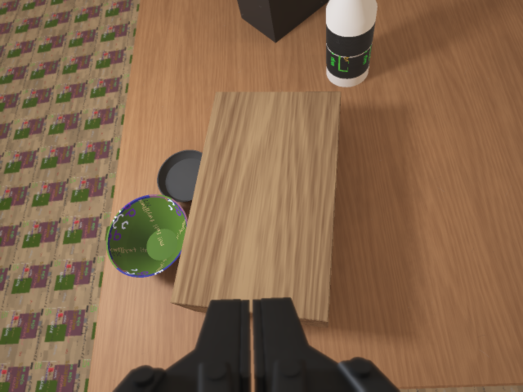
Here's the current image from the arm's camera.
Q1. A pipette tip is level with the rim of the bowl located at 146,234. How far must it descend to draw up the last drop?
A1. ~1.5 in

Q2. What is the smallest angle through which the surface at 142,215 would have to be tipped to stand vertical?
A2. ~33°

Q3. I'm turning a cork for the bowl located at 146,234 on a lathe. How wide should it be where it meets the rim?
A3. ~3.4 in

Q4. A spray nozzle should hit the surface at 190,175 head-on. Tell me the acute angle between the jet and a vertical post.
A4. ~0°

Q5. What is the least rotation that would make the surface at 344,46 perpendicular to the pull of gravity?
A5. ~90°

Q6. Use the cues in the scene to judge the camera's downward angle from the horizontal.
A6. ~65°

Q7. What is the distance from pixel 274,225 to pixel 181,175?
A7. ~6.6 in

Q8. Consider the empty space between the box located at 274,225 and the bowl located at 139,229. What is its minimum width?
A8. ~0.3 in

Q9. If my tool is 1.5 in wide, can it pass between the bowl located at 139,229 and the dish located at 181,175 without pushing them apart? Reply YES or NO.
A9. NO

